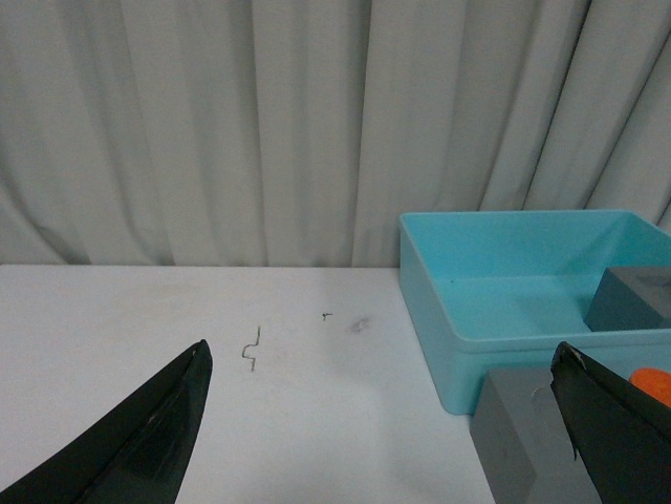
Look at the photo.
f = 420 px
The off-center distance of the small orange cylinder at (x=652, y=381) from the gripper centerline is 24.0 cm right.
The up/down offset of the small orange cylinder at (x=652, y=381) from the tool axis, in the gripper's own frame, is 17.7 cm down.
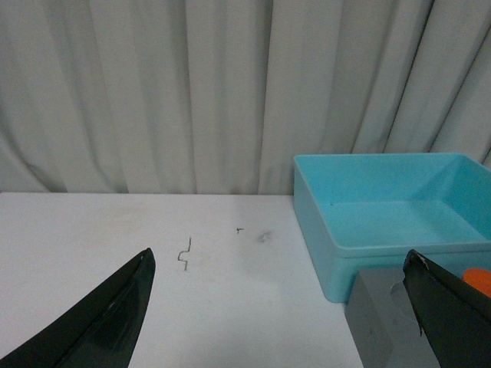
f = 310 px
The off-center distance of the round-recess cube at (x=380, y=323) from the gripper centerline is 11.7 cm right.
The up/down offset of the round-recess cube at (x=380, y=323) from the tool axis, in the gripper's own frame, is 18.1 cm down.
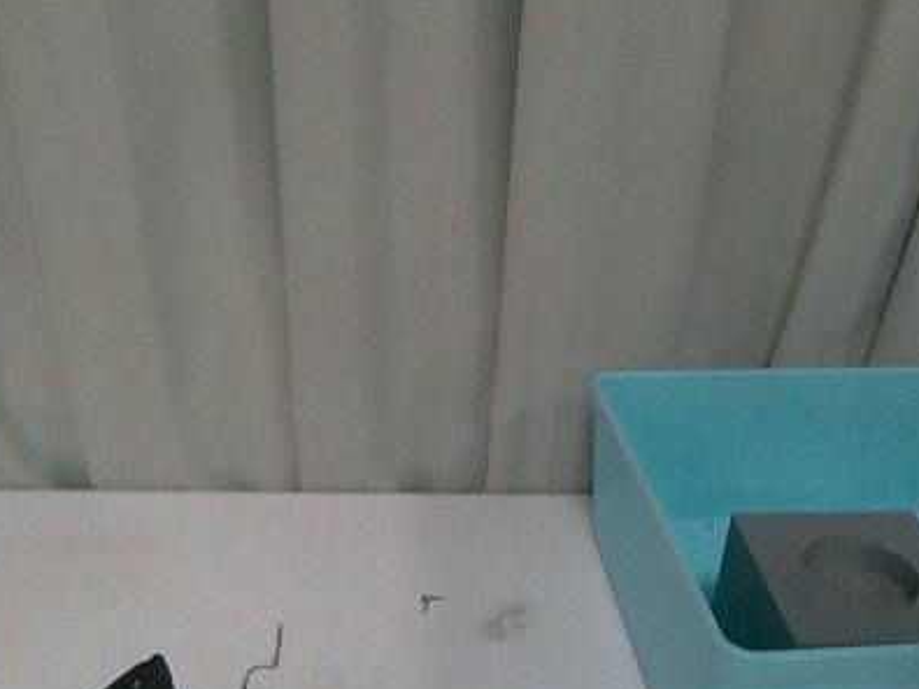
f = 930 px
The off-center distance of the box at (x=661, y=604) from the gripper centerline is 8.6 cm right.
